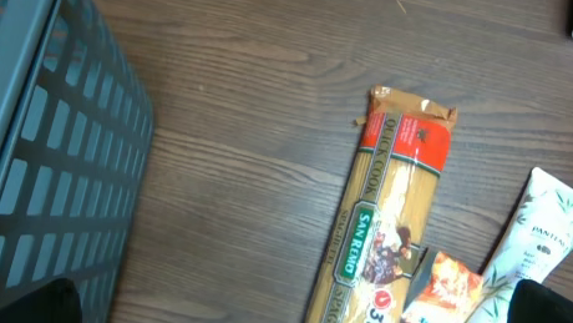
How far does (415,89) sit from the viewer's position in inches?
17.18

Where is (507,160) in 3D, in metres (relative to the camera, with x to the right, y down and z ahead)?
(0.234, -0.001, 0.424)

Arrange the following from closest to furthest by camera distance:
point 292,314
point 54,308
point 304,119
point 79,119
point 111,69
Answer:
point 54,308, point 79,119, point 111,69, point 292,314, point 304,119

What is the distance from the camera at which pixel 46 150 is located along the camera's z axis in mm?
216

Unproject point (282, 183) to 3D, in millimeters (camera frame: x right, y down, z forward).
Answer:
(-4, 23, 419)

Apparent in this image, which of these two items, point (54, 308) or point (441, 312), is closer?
point (54, 308)

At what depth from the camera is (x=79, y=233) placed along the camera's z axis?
27.6cm

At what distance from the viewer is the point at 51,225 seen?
23.5cm

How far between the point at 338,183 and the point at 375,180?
0.044 metres

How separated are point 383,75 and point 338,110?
64 millimetres

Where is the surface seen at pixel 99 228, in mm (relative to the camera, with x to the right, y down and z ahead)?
(-145, 52, 312)

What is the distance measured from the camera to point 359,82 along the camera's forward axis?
0.438 metres

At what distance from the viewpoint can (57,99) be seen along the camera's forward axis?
0.217 m

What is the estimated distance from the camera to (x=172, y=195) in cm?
41.7

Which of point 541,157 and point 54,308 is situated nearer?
point 54,308

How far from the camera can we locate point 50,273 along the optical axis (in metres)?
0.243

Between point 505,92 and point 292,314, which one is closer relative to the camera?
point 292,314

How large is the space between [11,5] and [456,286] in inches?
15.17

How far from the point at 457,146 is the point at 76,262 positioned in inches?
14.50

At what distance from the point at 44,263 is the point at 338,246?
24.4 cm

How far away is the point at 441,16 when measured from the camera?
451 mm

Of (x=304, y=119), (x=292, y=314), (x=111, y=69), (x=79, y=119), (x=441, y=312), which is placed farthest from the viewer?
(x=304, y=119)

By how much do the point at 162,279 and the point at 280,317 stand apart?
0.123 m
